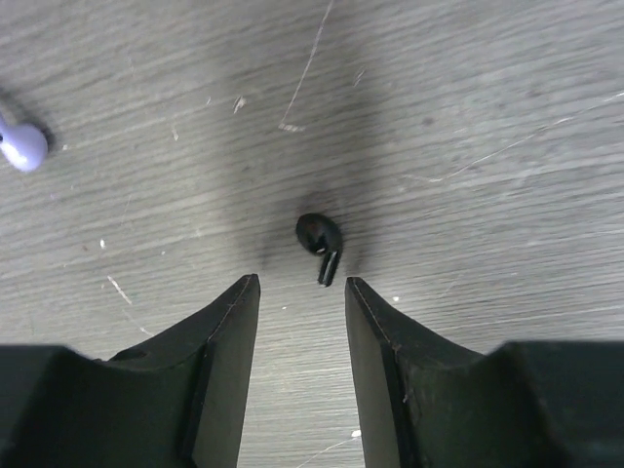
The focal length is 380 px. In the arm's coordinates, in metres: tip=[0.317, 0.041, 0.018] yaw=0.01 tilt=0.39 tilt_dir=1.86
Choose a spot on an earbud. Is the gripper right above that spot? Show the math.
Earbud: pixel (319, 236)
Where the gripper would land: (303, 275)
Gap right in the picture ≈ 0.007 m
Gap up in the picture ≈ 0.022 m
Picture right, in the arm's axes = (cos(yaw), sin(yaw)) = (cos(0.01), sin(0.01)) = (1.000, 0.010)
Picture up, in the arm's axes = (-sin(yaw), cos(yaw)) = (-0.010, 1.000)
Move = gap right · picture right + gap up · picture up = 0.007 · (1.000, 0.010) + 0.022 · (-0.010, 1.000) = (0.007, 0.022) m
Target = tip + move = (0.317, 0.041) + (0.007, 0.022) = (0.324, 0.063) m
Length of the move = √(0.007² + 0.022²) = 0.023 m
Lined up (within 0.02 m)? 0.023 ≥ 0.02, so no
